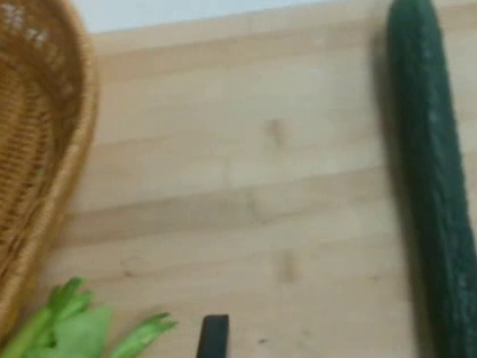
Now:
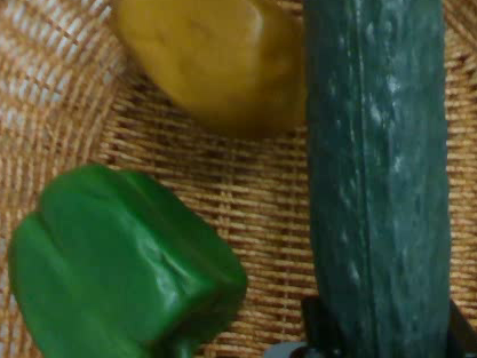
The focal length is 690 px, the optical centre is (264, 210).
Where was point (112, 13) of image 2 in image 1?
out of view
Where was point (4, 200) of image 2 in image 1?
out of view
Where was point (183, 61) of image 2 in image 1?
out of view
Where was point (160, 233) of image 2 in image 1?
out of view
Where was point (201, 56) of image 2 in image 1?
out of view
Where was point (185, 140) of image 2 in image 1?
out of view
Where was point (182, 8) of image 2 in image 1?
out of view
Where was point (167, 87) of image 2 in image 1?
out of view
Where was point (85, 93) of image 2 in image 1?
out of view
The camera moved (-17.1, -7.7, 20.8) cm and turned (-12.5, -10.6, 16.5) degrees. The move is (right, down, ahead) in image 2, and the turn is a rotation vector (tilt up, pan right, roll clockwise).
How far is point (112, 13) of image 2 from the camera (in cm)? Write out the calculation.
Same point in image 1: out of view, so can't triangulate
Estimated depth ≈ 26.5 cm
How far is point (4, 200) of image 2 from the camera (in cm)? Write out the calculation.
Same point in image 1: out of view, so can't triangulate
Estimated depth ≈ 28.6 cm
